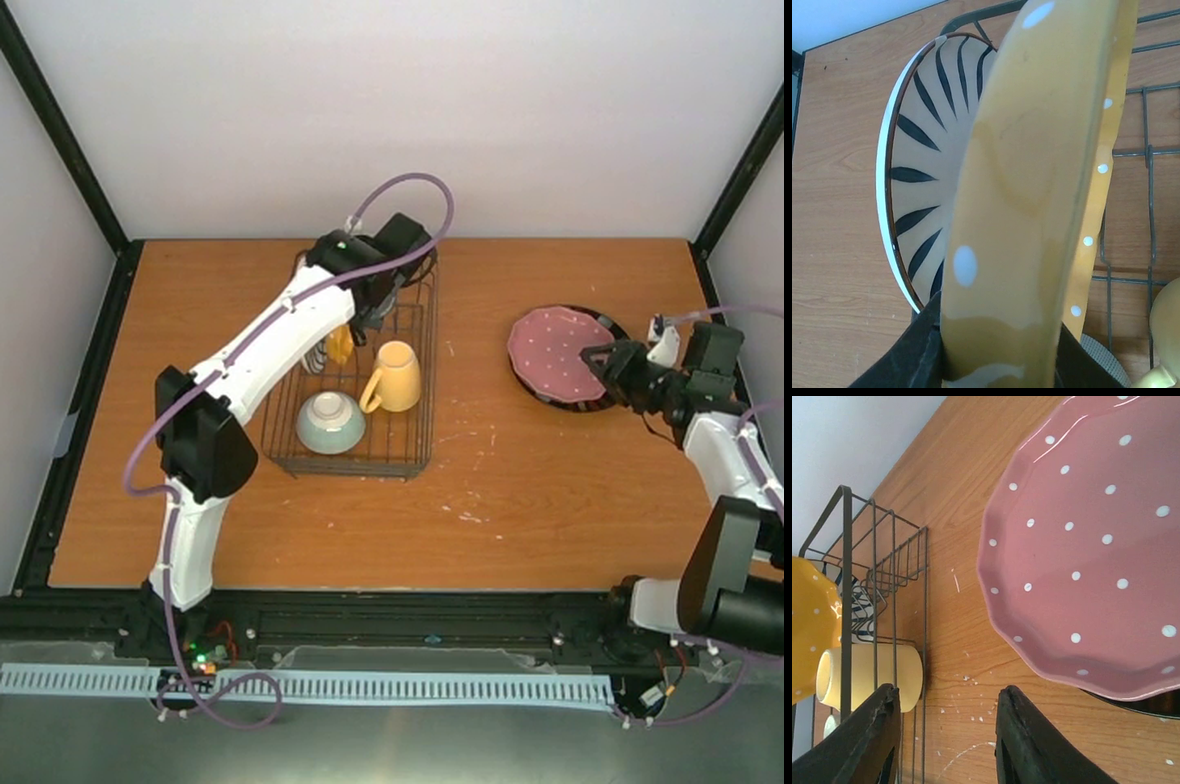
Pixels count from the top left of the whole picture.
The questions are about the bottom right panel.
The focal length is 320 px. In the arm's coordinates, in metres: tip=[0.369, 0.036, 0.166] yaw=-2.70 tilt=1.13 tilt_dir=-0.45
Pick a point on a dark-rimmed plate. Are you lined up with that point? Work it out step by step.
Dark-rimmed plate: pixel (1164, 702)
Going straight down, the gripper lands at: (1131, 690)
Gap right in the image ≈ 0.007 m
Gap up in the image ≈ -0.006 m
Image right, in the arm's axes = (cos(yaw), sin(yaw)) = (cos(-2.70), sin(-2.70)) = (-0.904, -0.427)
Image up, in the arm's axes = (-sin(yaw), cos(yaw)) = (0.427, -0.904)
Move = gap right · image right + gap up · image up = 0.007 · (-0.904, -0.427) + (-0.006) · (0.427, -0.904) = (-0.009, 0.002) m
New position = tip + move = (0.369, 0.036) + (-0.009, 0.002) = (0.360, 0.038) m
Distance to move = √((-0.009)² + 0.002²) = 0.009 m
Lined up (within 0.02 m)? 0.009 < 0.02, so yes
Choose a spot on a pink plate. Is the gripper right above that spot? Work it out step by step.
Pink plate: pixel (1099, 549)
Going straight down, the gripper lands at: (1131, 690)
Gap right in the image ≈ -0.010 m
Gap up in the image ≈ 0.084 m
Image right, in the arm's axes = (cos(yaw), sin(yaw)) = (cos(-2.70), sin(-2.70)) = (-0.904, -0.427)
Image up, in the arm's axes = (-sin(yaw), cos(yaw)) = (0.427, -0.904)
Move = gap right · image right + gap up · image up = -0.010 · (-0.904, -0.427) + 0.084 · (0.427, -0.904) = (0.045, -0.072) m
New position = tip + move = (0.369, 0.036) + (0.045, -0.072) = (0.414, -0.036) m
Distance to move = √(0.045² + (-0.072)²) = 0.085 m
Lined up (within 0.02 m)? 0.085 ≥ 0.02, so no
